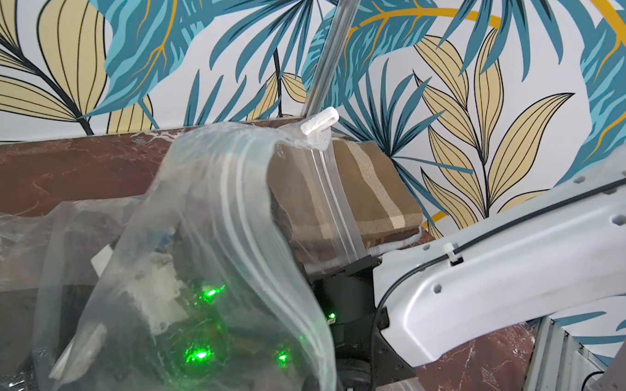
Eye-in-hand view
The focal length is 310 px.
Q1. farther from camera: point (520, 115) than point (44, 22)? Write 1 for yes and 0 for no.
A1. 1

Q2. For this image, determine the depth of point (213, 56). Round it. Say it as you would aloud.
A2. sixty-two centimetres

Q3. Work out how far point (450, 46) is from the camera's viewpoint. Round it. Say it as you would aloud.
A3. sixty-four centimetres

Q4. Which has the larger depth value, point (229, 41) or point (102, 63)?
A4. point (229, 41)

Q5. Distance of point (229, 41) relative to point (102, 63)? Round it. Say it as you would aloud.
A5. twenty-three centimetres

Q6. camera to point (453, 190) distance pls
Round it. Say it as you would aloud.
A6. seventy centimetres

